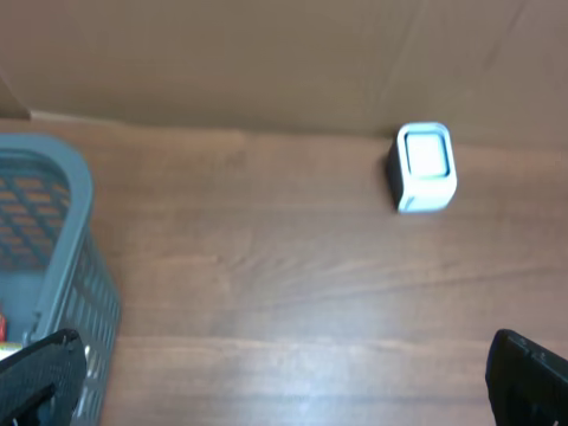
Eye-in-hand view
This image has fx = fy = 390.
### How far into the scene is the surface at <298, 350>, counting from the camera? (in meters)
It's 0.529 m away.

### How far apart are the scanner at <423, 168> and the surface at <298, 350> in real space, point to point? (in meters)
Roughly 0.341 m.

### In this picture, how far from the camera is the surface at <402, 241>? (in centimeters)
63.0 cm or so.

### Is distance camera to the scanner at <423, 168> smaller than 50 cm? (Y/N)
N

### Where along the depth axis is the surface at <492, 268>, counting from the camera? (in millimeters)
It's 622 mm away.

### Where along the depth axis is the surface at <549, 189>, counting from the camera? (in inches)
That's 28.1 in.

